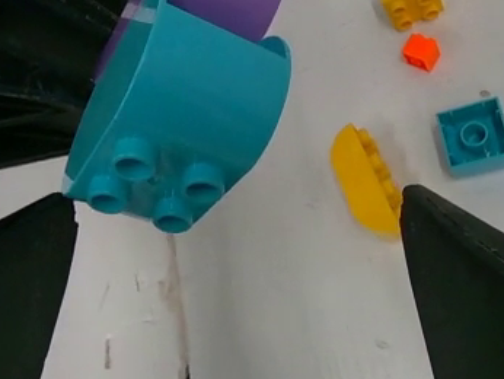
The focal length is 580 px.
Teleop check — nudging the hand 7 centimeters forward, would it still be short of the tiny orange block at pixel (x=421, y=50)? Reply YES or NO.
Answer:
YES
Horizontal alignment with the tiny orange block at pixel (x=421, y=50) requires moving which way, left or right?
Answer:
right
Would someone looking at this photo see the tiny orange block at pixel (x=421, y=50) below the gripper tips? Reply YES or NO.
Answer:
NO
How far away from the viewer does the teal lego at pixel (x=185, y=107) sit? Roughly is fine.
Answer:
about 12 centimeters
